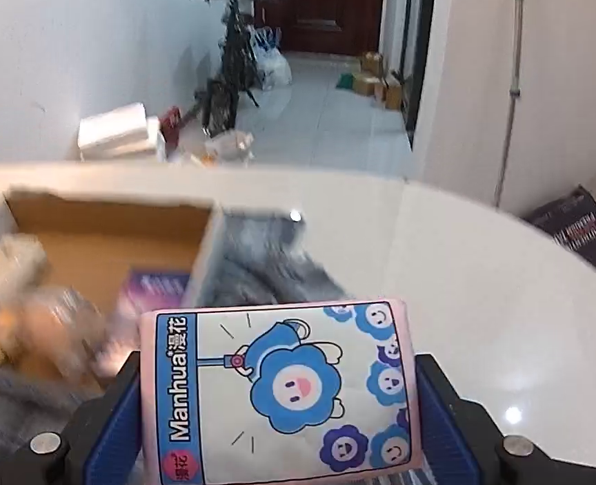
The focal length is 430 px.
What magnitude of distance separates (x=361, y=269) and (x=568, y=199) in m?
1.400

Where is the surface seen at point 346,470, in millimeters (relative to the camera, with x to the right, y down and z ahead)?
(13, 56, 93)

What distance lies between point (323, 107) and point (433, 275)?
257.4 centimetres

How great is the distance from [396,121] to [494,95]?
136.9cm

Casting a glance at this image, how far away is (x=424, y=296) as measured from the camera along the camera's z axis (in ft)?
1.156

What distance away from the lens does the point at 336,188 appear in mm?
483

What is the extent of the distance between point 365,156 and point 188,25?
1.303 metres

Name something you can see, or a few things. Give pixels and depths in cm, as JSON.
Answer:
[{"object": "cardboard box", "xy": [114, 240], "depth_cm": 36.7}, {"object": "blue cartoon", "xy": [279, 395], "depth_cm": 9.9}, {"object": "white round table", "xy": [521, 284], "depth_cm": 36.7}]

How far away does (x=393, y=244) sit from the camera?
1.335 feet

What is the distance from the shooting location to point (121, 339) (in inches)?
10.34

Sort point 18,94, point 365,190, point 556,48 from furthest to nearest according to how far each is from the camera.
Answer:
point 556,48, point 18,94, point 365,190

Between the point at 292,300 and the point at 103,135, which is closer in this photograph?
the point at 292,300

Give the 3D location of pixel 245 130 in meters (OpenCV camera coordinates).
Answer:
(-0.305, -0.653, 2.414)

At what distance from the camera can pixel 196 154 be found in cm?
191.2

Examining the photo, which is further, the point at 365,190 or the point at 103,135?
the point at 103,135

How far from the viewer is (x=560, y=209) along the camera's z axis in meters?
1.388

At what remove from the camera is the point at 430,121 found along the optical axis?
142.3 centimetres

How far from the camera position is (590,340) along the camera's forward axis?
31.0 centimetres
